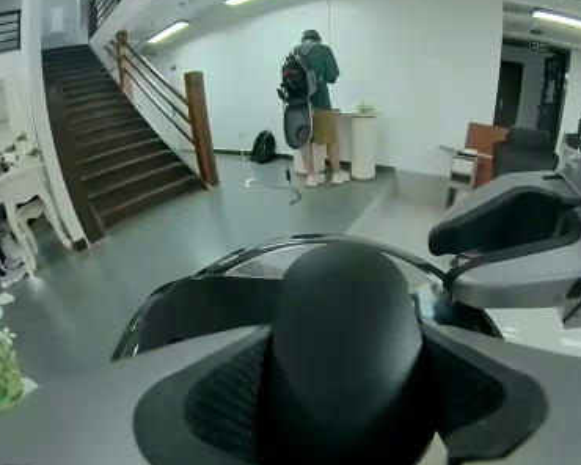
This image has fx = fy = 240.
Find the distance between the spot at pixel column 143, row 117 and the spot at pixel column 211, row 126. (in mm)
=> They're about 1358 mm apart.
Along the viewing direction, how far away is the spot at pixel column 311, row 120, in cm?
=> The depth is 218.8 cm.
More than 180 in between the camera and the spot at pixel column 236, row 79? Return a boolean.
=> false
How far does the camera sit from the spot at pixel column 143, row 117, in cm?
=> Its depth is about 299.8 cm.
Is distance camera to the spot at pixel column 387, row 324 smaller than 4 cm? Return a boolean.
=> false
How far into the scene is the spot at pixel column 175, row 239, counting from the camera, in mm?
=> Somewhere near 1893 mm.
